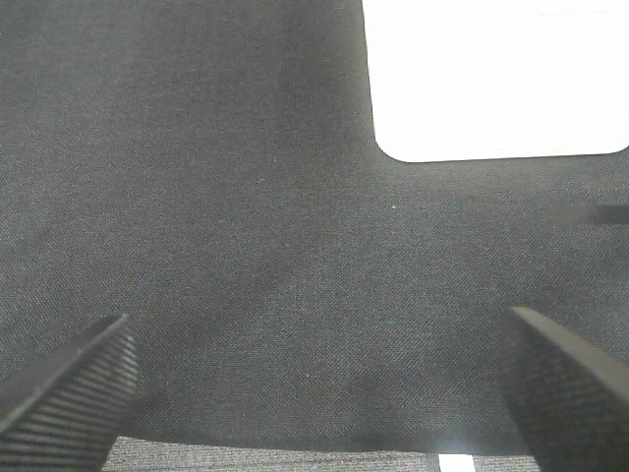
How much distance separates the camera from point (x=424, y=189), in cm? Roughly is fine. approx. 41 centimeters
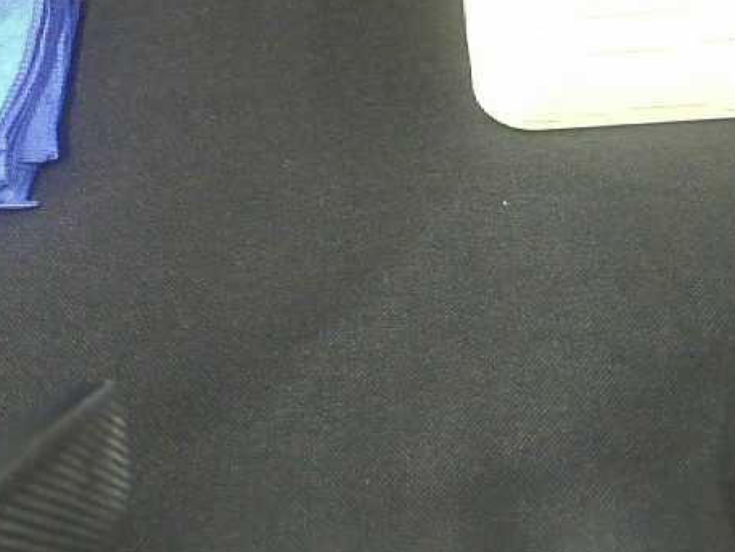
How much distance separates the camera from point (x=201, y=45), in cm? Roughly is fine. approx. 47 centimeters
